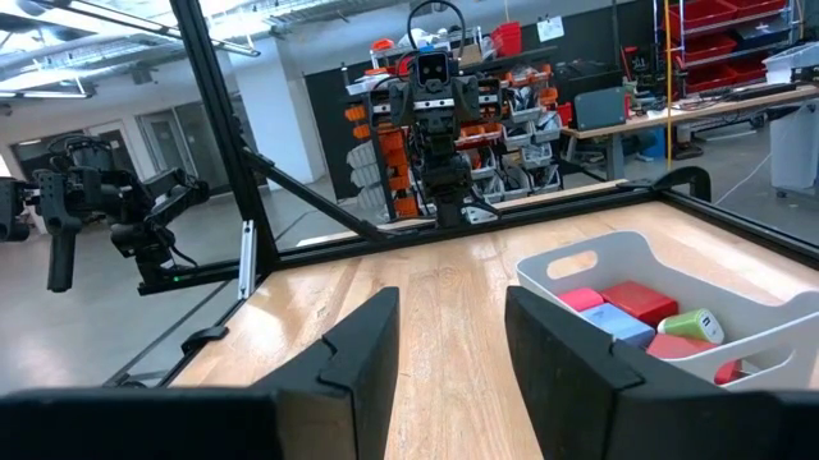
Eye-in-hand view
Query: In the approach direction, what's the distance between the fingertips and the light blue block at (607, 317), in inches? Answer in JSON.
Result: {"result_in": 9.0}
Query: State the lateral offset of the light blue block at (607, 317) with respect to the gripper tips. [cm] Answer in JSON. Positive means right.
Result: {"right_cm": 16.7}
